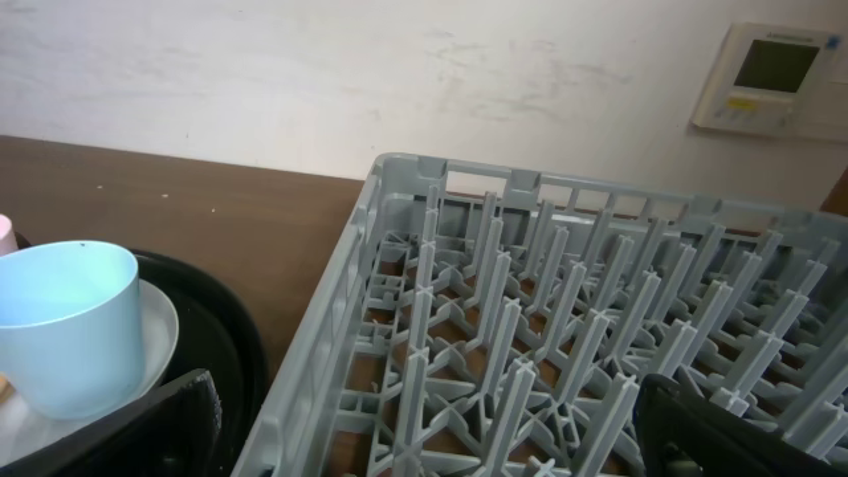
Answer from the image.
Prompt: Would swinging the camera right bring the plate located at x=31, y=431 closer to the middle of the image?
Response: no

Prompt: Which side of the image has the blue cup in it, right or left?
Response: left

